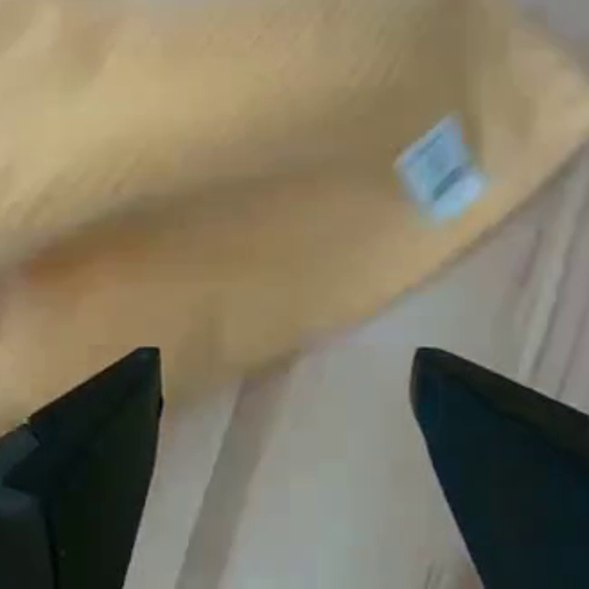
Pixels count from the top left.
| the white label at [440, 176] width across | 2.7 centimeters |
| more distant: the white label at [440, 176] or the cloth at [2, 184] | the white label |
